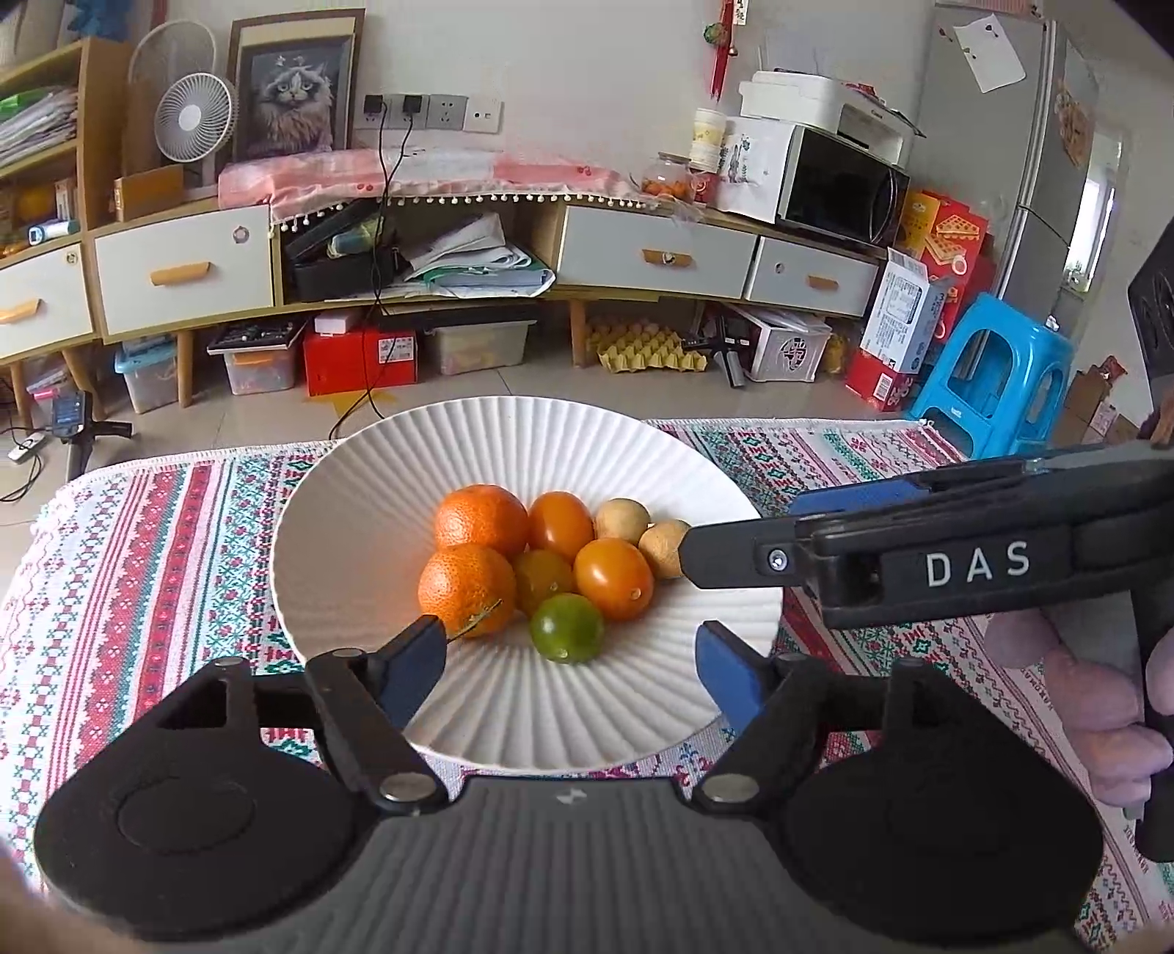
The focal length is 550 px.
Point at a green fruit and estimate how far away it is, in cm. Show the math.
Position in the image: (564, 627)
Endpoints: (530, 628), (603, 628)
Size in the image = 603 − 530 = 73 px
Physical size ≈ 2.3 cm
Distance = focal length × physical size / size in the image = 550 × 2.3 / 73 = 17.3 cm
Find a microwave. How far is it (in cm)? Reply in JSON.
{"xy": [784, 173], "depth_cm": 84.4}
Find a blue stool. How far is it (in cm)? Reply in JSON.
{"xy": [1009, 405], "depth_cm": 87.4}
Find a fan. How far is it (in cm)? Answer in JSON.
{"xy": [197, 111], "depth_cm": 53.4}
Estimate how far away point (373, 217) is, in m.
0.69
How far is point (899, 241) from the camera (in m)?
1.07
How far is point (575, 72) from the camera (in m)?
0.82
